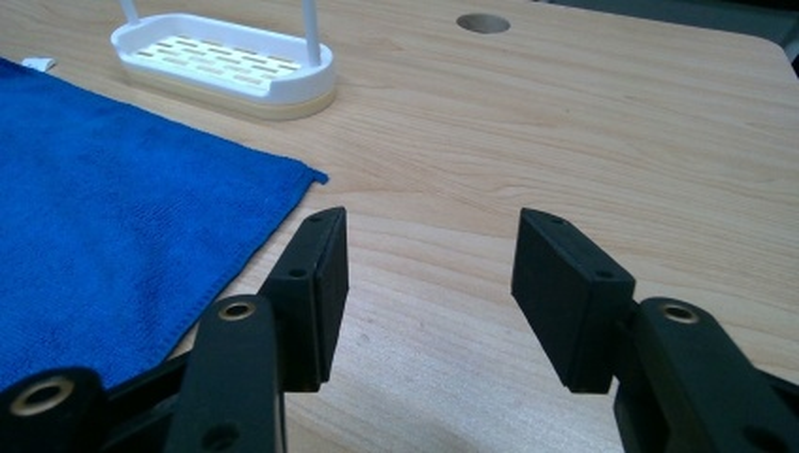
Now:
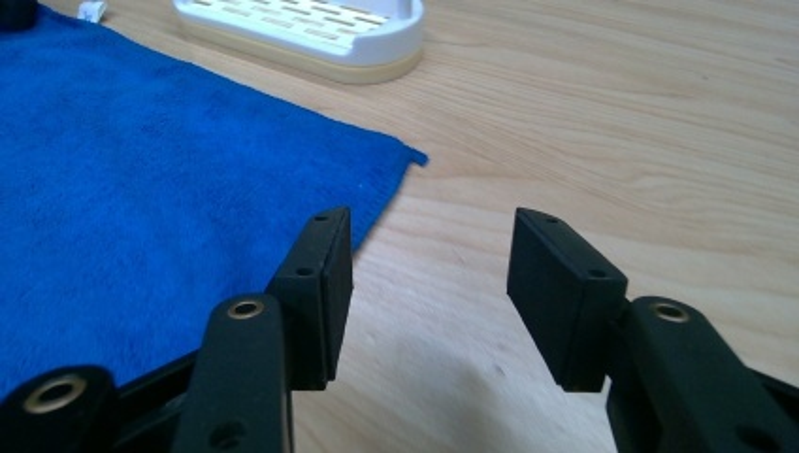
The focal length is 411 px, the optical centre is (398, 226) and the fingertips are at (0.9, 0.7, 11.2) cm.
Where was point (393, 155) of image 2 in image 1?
[296, 175]
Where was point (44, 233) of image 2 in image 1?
out of view
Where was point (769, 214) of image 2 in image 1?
[599, 212]
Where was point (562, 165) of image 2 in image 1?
[440, 180]
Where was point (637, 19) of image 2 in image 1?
[521, 66]
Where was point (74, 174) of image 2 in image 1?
[13, 198]
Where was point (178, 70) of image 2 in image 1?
[117, 110]
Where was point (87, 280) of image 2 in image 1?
[17, 282]
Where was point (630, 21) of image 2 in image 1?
[515, 67]
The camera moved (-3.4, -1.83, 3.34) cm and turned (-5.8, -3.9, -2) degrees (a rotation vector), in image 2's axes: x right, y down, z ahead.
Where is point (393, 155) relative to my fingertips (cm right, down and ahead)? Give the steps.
In image 1: (296, 175)
Lens distortion: small
Without the rotation = (296, 175) rotated by (5.8, 3.9, 2) degrees = (326, 130)
Parallax in x = 326 − 393 = -67 px
Pixels from centre = 326 − 398 = -72 px
Depth = (focal length × move right − pixels from centre × move ahead) / parallax = (411 × (-3.4) − (-72) × 3.34) / (-67) = (-1397.4 − (-240.48)) / (-67) = -1156.92 / (-67) = 17.3 cm
Right of the camera = (x − centre x) × depth / focal length = (393 − 398) × 17.3 / 411 = -0.2 cm
Down from the camera = (y − centre y) × depth / focal length = (155 − 226) × 17.3 / 411 = -3.0 cm
From the fingertips = (right, down, depth) − fingertips = (-0.2, -3.0, 17.3) − (0.9, 0.7, 11.2) = (-1.1, -3.7, 6.1) cm
Would closing now pinch that exact spot? no
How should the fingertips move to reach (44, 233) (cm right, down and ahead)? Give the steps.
In image 1: out of view, so can't triangulate
Depth by eye ≈ 15.3 cm
Right of the camera = (x − centre x) × depth / focal length = (44 − 398) × 15.3 / 411 = -13.2 cm
Down from the camera = (y − centre y) × depth / focal length = (233 − 226) × 15.3 / 411 = 0.3 cm
From the fingertips = (right, down, depth) − fingertips = (-13.2, 0.3, 15.3) − (0.9, 0.7, 11.2) = (-14.1, -0.4, 4.1) cm
Would closing now pinch that exact spot? no
